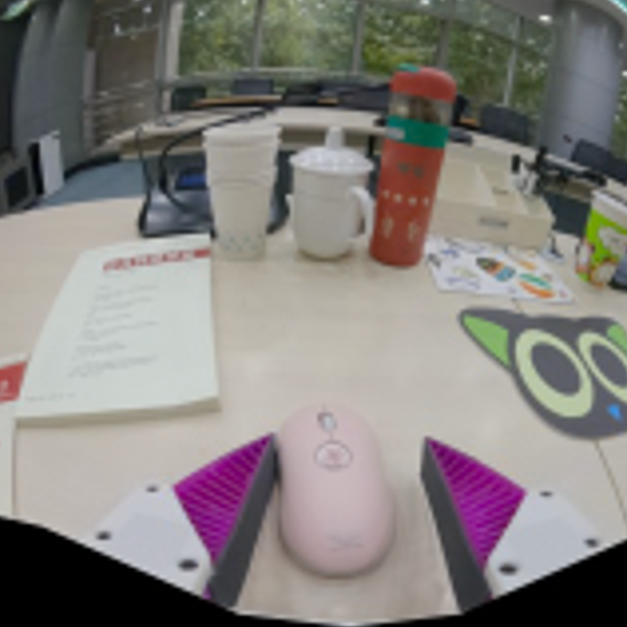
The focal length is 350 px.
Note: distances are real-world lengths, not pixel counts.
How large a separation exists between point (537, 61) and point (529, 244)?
245.57 inches

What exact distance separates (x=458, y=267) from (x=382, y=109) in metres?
2.488

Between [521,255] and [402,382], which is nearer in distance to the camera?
[402,382]

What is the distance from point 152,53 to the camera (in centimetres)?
338.1

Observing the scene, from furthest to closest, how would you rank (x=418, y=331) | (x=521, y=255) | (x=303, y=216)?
(x=521, y=255) → (x=303, y=216) → (x=418, y=331)

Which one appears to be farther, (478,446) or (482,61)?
(482,61)

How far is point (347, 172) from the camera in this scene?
0.312 metres

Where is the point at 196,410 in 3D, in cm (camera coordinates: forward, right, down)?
(21.7, -7.9, 6.4)

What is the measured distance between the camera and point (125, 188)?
2.884 metres

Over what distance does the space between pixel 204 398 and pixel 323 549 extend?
12.7 centimetres

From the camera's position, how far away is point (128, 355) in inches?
9.47

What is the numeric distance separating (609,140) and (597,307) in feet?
13.891

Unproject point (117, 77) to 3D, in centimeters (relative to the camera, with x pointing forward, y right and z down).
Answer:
(347.7, -300.4, -339.0)

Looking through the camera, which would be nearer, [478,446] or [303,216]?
[478,446]

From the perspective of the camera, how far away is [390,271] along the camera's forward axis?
375 millimetres

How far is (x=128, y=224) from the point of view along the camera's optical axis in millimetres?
453

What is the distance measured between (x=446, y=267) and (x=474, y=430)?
227mm

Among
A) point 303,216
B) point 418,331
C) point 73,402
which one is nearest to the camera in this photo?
point 73,402

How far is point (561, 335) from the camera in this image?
0.980 ft

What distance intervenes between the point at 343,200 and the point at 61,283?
341 mm

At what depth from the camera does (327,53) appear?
3.872 meters

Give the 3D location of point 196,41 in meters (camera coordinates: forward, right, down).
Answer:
(3.522, -1.797, -3.809)

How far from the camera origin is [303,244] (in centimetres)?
37.3
